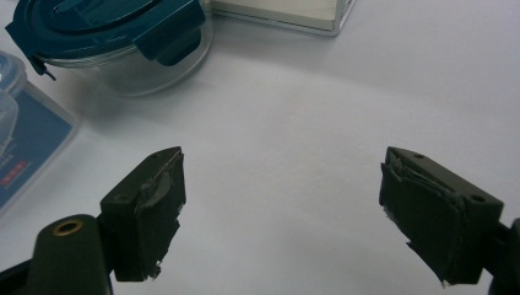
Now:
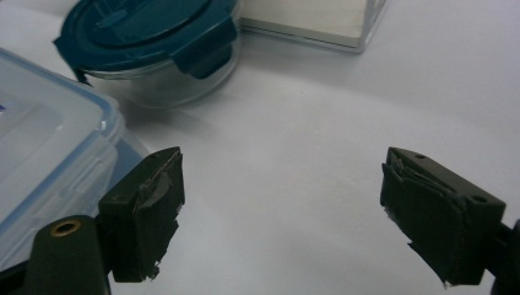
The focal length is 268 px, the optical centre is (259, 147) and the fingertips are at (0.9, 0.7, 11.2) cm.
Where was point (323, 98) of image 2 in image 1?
[298, 84]
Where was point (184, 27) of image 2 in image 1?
[149, 10]
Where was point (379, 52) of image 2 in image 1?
[355, 35]
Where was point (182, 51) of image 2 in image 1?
[145, 35]
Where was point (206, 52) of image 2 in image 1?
[172, 36]
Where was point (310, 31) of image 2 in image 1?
[283, 14]
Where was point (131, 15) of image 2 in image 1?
out of view
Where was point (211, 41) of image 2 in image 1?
[176, 24]
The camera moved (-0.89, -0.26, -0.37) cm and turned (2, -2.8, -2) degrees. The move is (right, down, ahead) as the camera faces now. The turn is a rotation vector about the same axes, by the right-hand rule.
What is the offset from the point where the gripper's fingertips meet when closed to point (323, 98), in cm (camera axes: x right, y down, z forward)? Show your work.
Same point in image 1: (298, 84)
Lens distortion: small
With the camera's turn undone = (298, 84) rotated by (-2, 2.8, 2) degrees = (313, 95)
Shift in x = 313 − 323 = -10 px
Pixels from centre = 313 − 259 = 54 px
Depth = (focal length × move right − pixels from centre × move ahead) ÷ shift = (268 × (-0.89) − 54 × (-0.37)) ÷ (-10) = (-238.52 − (-19.98)) ÷ (-10) = -218.54 ÷ (-10) = 21.9 cm
Right of the camera = (x − centre x) × depth ÷ focal length = (323 − 259) × 21.9 ÷ 268 = 5.2 cm
Down from the camera = (y − centre y) × depth ÷ focal length = (98 − 147) × 21.9 ÷ 268 = -4.0 cm
Offset = (right, down, depth) − fingertips = (5.2, -4.0, 21.9) − (0.9, 0.7, 11.2) = (4.3, -4.7, 10.7) cm
Between the fingers? no
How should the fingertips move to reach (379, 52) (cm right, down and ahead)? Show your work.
Same point in image 1: (355, 35)
Lens distortion: small
With the camera's turn undone = (355, 35) rotated by (-2, 2.8, 2) degrees = (372, 47)
Shift in x = 372 − 379 = -7 px, too small to triangulate
Depth by eye ≈ 23.0 cm
Right of the camera = (x − centre x) × depth ÷ focal length = (379 − 259) × 23.0 ÷ 268 = 10.3 cm
Down from the camera = (y − centre y) × depth ÷ focal length = (52 − 147) × 23.0 ÷ 268 = -8.2 cm
Offset = (right, down, depth) − fingertips = (10.3, -8.2, 23.0) − (0.9, 0.7, 11.2) = (9.4, -8.9, 11.8) cm
Between the fingers? no
